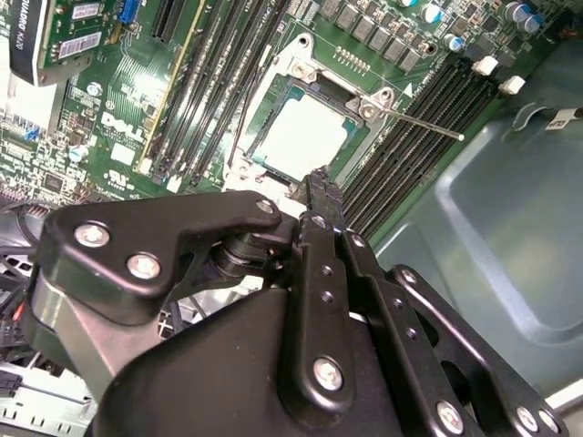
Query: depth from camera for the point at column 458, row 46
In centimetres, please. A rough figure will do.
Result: 18 centimetres
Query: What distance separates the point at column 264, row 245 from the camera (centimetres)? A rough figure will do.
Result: 11 centimetres
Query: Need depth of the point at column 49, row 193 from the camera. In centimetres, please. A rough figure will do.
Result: 25 centimetres
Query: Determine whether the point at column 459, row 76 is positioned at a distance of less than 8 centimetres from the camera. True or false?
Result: false
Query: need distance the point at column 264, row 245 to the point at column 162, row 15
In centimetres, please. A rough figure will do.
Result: 14 centimetres
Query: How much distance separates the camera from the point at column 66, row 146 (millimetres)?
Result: 228 millimetres
